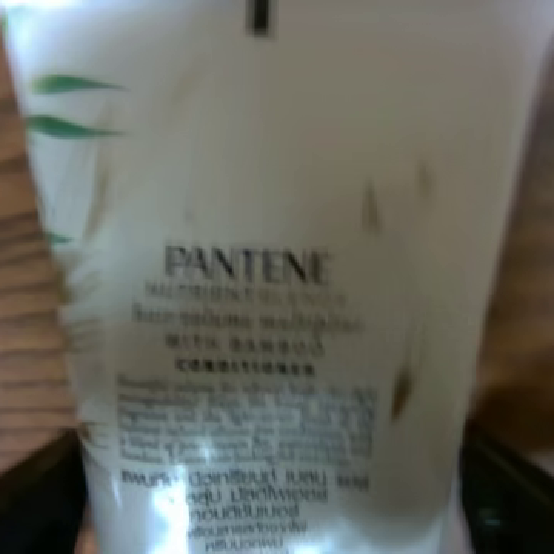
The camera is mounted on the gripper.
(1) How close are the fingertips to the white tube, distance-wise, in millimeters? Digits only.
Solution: 60
